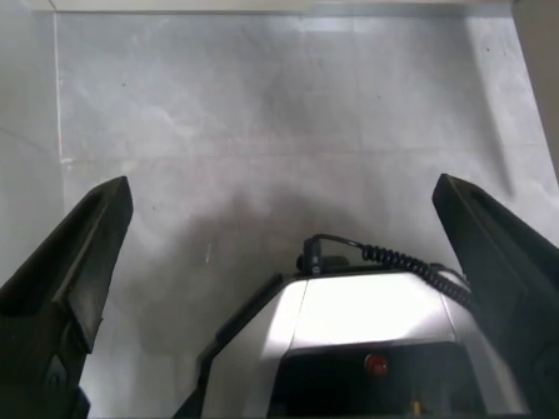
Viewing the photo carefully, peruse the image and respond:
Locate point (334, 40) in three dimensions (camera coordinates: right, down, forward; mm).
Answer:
(104, -324, 783)

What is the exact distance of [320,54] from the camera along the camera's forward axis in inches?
30.66

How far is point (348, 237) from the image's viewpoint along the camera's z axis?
79.8 centimetres

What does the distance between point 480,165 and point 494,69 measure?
0.20 m

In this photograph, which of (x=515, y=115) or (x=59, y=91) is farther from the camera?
(x=515, y=115)

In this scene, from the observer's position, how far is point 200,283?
742 millimetres

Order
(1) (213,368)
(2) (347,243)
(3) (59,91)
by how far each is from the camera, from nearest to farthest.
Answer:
(1) (213,368) → (3) (59,91) → (2) (347,243)

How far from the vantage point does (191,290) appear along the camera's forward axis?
29.15 inches

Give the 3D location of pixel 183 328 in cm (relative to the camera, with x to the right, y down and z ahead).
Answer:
(-17.8, 21.8, 74.1)

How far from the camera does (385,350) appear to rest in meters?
0.54

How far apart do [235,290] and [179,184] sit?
22.1cm

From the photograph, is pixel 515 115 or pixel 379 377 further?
pixel 515 115

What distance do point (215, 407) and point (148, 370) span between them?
0.953ft

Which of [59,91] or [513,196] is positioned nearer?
[59,91]

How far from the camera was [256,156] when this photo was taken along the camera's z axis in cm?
75.8

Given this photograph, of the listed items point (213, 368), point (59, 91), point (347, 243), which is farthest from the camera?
point (347, 243)

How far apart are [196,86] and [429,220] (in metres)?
0.52

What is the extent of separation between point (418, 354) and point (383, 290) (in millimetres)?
100

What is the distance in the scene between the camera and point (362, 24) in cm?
79.7

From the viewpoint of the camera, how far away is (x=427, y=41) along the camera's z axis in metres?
0.83

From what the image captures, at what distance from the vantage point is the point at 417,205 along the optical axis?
0.83 metres

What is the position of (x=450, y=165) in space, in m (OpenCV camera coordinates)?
(0.344, -0.089, 0.840)

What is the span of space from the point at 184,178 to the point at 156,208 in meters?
0.07
